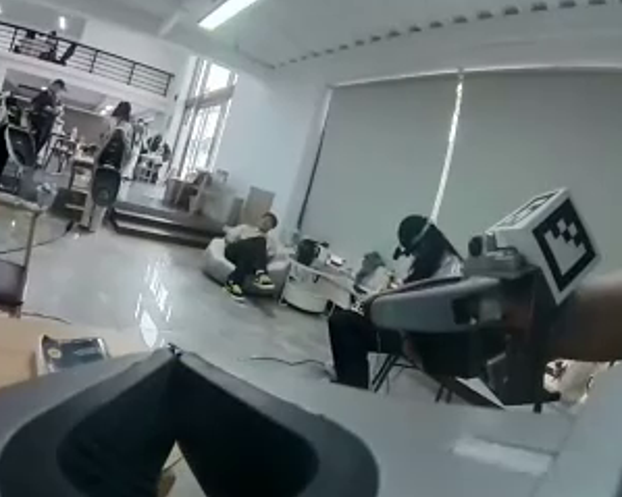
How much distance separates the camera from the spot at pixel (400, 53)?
319 cm.

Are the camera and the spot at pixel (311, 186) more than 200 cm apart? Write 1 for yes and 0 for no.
1

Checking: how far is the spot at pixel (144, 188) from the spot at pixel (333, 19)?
392 cm.

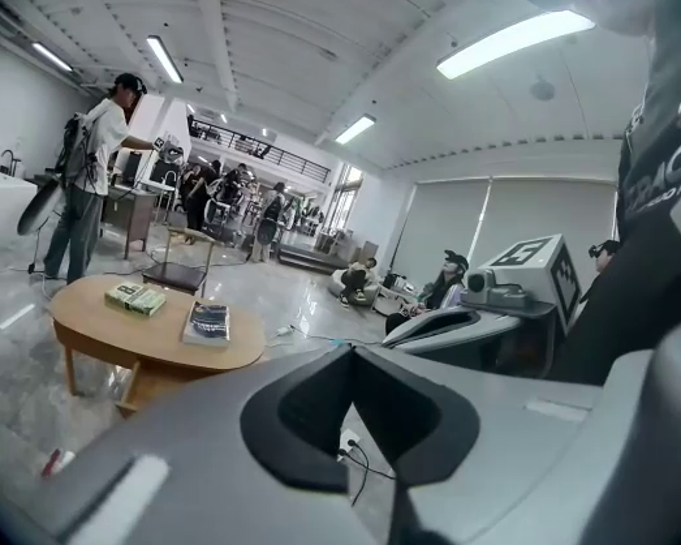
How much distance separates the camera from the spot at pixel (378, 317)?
298 cm.

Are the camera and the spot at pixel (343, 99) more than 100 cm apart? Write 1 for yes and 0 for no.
1

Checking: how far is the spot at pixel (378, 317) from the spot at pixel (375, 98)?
318 cm.

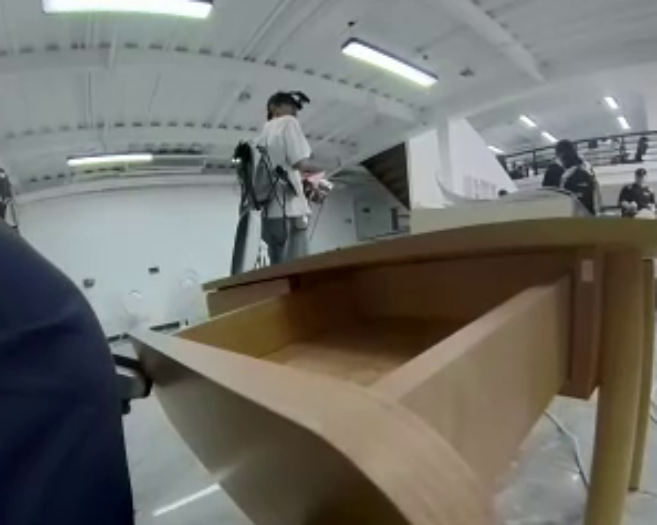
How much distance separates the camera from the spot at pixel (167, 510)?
60 cm.

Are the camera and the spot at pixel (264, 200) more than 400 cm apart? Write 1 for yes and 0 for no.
0

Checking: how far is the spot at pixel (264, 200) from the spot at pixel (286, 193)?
13 cm.

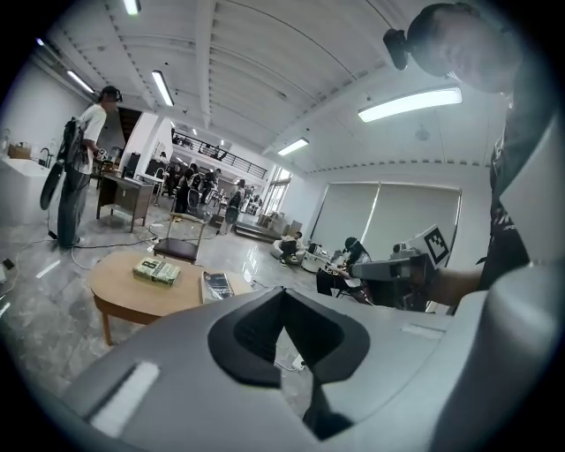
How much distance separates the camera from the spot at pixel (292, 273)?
268 cm.

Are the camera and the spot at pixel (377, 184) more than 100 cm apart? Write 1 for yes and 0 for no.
1

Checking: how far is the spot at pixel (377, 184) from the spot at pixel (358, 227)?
117 cm.

